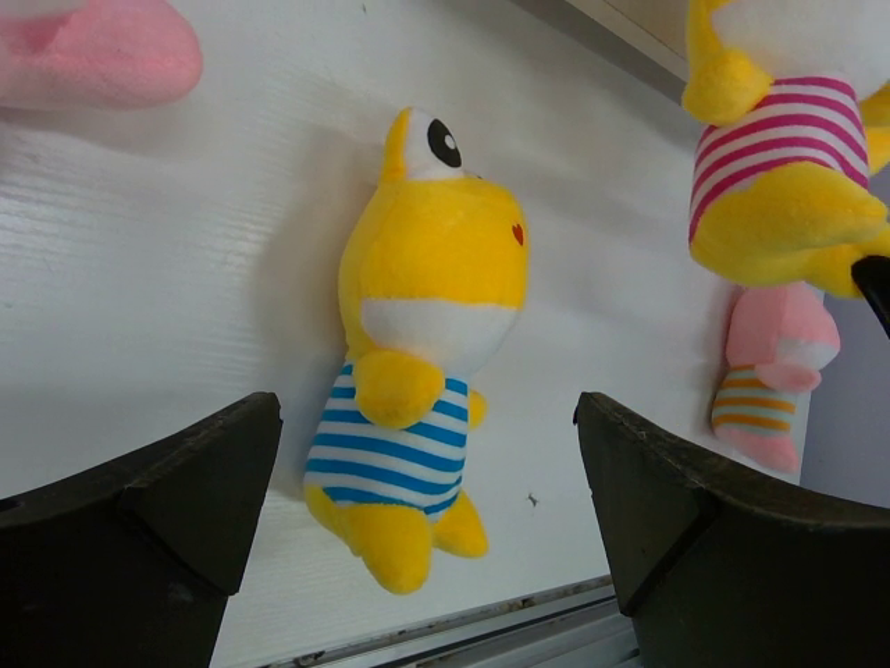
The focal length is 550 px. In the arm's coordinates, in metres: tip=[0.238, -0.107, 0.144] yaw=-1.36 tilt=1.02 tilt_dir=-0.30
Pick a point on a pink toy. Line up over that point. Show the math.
Pink toy: at (118, 54)
Going straight down, the gripper lands at: (256, 365)
Offset right in the image ≈ -0.061 m
Offset up in the image ≈ 0.105 m
Image right, in the arm's axes = (cos(yaw), sin(yaw)) = (cos(-1.36), sin(-1.36)) = (0.209, -0.978)
Image up, in the arm's axes = (-sin(yaw), cos(yaw)) = (0.978, 0.209)
Move = offset right × image right + offset up × image up = -0.061 × (0.209, -0.978) + 0.105 × (0.978, 0.209) = (0.090, 0.082) m
Goal = tip + move = (0.238, -0.107) + (0.090, 0.082) = (0.328, -0.025) m
Distance to move = √(0.090² + 0.082²) = 0.122 m
Lined up already (within 0.02 m)? 0.122 ≥ 0.02, so no
